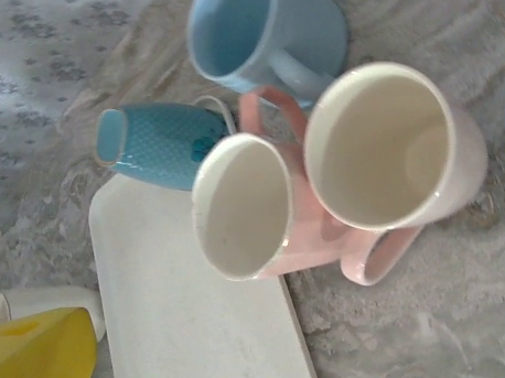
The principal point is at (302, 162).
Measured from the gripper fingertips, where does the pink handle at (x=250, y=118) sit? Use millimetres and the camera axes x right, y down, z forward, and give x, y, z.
(-33, -62, 171)
